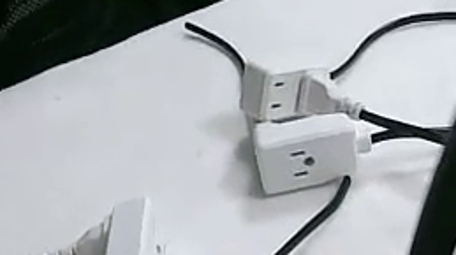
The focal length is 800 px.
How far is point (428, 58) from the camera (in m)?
0.401
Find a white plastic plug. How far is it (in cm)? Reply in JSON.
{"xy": [305, 152], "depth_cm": 34.9}
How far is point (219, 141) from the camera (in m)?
0.381
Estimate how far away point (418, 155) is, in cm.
35.7
